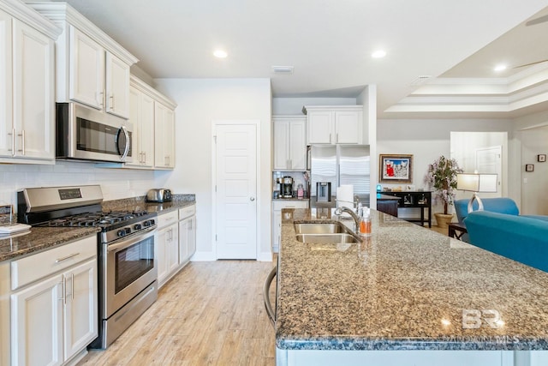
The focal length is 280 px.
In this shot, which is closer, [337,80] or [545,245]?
[545,245]

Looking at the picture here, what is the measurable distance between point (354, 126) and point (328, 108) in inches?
20.4

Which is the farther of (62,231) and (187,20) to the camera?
(187,20)

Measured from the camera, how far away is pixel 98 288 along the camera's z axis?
75.5 inches

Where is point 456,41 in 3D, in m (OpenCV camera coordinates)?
(1.91, -1.47, 2.88)

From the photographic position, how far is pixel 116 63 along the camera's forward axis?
2516 mm

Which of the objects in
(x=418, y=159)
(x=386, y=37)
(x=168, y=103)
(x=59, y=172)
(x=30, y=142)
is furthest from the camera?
(x=418, y=159)

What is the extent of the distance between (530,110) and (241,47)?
247 inches

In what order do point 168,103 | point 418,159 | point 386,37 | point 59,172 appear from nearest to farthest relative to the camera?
1. point 59,172
2. point 386,37
3. point 168,103
4. point 418,159

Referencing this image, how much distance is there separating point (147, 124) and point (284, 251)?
2709 mm

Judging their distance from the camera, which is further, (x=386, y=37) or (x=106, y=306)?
(x=386, y=37)

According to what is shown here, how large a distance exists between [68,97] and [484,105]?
282 inches

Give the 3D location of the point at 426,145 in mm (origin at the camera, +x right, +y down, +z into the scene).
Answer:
(3734, -920, 6750)

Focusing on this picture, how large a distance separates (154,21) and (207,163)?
1.94 m

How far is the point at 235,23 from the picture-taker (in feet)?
8.41

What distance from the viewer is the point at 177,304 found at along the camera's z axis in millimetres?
2693

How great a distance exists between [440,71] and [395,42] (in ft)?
4.11

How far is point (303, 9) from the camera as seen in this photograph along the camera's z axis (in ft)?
7.64

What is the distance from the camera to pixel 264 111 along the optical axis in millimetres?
4020

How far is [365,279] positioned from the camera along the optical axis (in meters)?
0.92

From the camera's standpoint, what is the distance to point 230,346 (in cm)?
204

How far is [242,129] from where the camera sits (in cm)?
404

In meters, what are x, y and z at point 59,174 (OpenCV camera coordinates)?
(-1.82, -0.07, 2.34)
